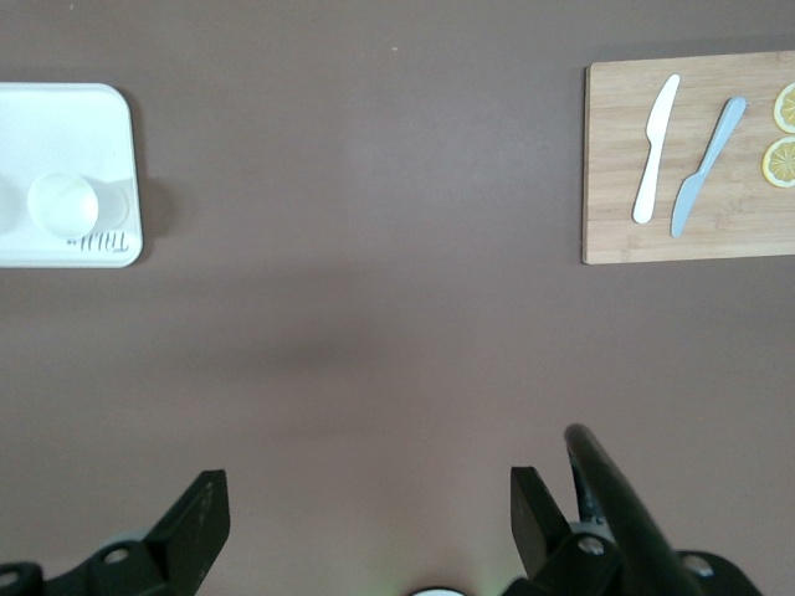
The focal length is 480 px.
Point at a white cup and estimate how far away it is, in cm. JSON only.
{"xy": [70, 205], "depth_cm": 59.2}
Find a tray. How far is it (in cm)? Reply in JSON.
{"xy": [59, 127], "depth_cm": 58.8}
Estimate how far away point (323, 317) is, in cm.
63.4
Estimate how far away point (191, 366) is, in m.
0.650
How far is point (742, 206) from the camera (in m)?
0.589
